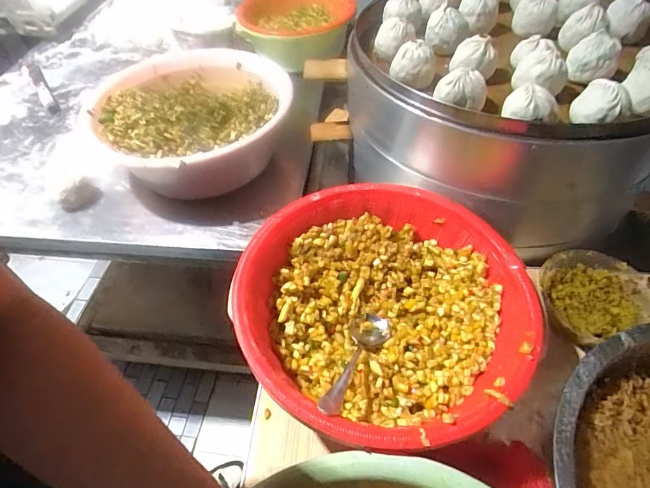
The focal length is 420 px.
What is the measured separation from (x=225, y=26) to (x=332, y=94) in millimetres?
306

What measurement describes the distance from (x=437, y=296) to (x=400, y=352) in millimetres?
101

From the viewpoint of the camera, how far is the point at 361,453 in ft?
1.195

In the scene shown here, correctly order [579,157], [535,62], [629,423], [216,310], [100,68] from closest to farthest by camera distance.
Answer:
[629,423]
[579,157]
[535,62]
[100,68]
[216,310]

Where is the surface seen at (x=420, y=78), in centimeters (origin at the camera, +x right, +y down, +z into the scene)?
(13.6, -23.5, 59.5)

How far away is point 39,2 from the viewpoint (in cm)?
110.4

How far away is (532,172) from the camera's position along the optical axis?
0.515 meters

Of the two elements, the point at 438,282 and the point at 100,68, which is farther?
the point at 100,68

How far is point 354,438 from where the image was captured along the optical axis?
1.201 ft

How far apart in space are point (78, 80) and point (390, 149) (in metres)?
0.835

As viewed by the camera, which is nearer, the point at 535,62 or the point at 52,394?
the point at 52,394

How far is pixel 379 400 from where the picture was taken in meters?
0.450

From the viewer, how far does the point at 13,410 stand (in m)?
0.237

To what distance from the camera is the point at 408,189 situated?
0.561 metres

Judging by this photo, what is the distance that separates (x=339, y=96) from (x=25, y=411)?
38.74 inches

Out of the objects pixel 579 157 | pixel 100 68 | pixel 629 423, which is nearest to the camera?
pixel 629 423

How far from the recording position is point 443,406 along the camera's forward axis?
17.79 inches

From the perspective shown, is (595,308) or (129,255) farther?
(129,255)

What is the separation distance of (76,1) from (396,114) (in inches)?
45.13

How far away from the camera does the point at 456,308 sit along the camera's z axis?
1.710ft

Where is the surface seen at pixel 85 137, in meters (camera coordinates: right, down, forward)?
(-0.487, -0.217, 0.849)

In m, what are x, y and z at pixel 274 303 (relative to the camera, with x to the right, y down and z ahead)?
(-0.062, 0.073, 0.517)

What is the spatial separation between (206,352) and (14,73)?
83.7 cm
